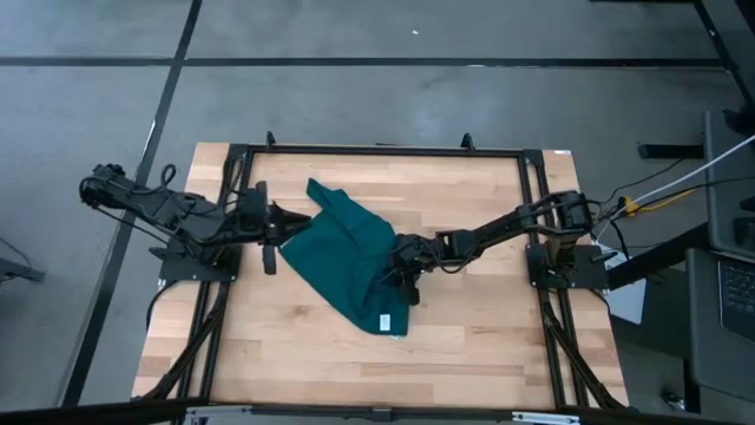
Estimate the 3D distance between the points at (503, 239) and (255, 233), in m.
0.488
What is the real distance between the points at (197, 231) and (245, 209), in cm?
8.7
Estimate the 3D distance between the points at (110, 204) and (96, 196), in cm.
4.5
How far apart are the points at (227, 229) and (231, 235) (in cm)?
1.3
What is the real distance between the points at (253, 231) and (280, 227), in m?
0.048
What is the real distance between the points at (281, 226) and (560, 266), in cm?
67.1
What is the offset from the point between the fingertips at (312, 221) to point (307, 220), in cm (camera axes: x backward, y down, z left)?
-0.2, -0.2, 1.0
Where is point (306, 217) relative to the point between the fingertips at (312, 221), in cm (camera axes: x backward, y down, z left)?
0.6, -0.7, 1.0
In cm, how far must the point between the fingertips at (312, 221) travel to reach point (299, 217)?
2.6
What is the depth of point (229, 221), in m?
0.664
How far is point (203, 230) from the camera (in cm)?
57.8
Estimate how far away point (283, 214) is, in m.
0.709
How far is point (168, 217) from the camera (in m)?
0.640
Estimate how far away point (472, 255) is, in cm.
83.6
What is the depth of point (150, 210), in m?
0.651
